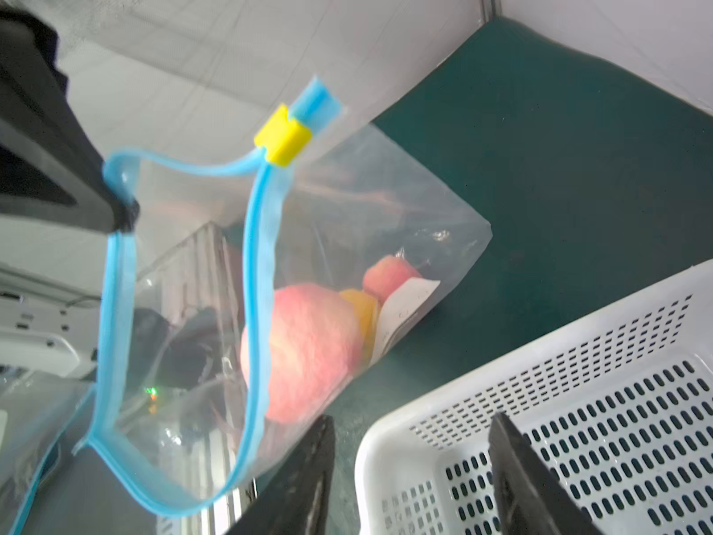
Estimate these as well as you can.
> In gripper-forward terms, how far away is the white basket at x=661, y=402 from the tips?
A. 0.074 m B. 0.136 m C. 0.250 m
B. 0.136 m
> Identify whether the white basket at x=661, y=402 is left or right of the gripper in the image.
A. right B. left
A. right
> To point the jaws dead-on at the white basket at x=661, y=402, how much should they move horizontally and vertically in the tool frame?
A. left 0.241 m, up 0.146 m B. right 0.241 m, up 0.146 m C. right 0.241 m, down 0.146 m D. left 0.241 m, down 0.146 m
C. right 0.241 m, down 0.146 m
